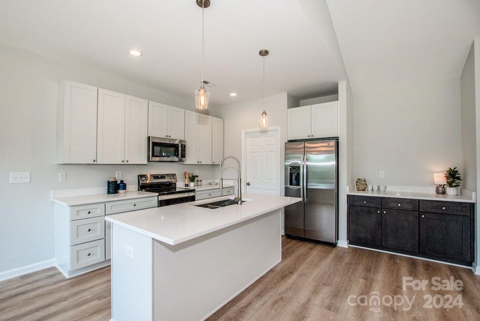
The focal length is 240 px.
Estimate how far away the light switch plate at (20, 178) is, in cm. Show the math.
Edges: (9, 177), (30, 177)
True size ≈ 24.4 cm
Apparent size = 30 - 9 = 21 px
Depth = focal length * true size / apparent size = 240 * 24.4 / 21 = 278.9 cm
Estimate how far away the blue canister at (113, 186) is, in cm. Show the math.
Edges: (112, 177), (112, 194)
True size ≈ 24.2 cm
Apparent size = 194 - 177 = 17 px
Depth = focal length * true size / apparent size = 240 * 24.2 / 17 = 341.6 cm
